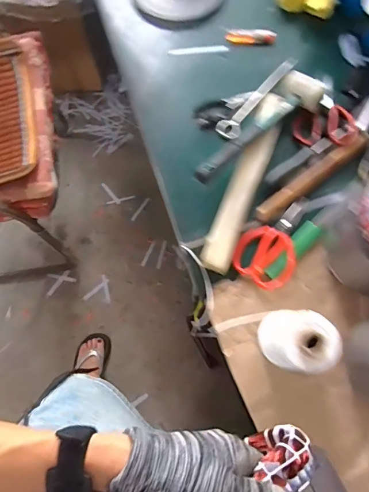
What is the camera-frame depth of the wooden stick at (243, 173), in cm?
64.2
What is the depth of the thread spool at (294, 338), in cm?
50.2
